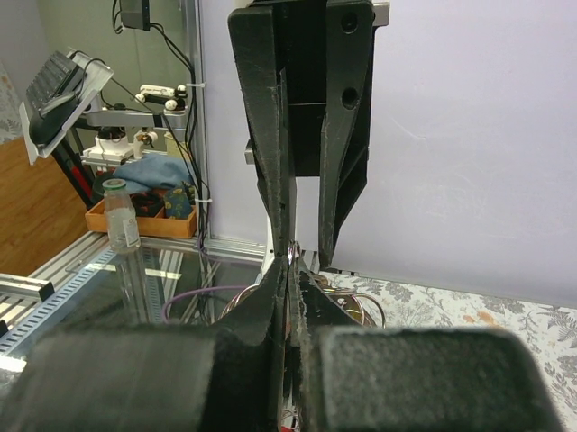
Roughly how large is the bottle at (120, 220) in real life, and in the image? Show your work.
Actual span ≈ 16.7 cm
Endpoints: (113, 179), (126, 252)
Apparent span = √((126 - 113)² + (252 - 179)²) = 74 px
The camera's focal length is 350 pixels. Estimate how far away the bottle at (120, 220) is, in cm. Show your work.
Distance from the camera = focal length × actual span / apparent span = 350 × 16.7 / 74 = 79.0 cm
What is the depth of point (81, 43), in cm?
226.7
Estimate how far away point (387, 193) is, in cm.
77.4
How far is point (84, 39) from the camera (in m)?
2.25
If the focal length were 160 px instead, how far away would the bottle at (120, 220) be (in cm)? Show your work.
Distance from the camera = focal length × actual span / apparent span = 160 × 16.7 / 74 = 36.1 cm
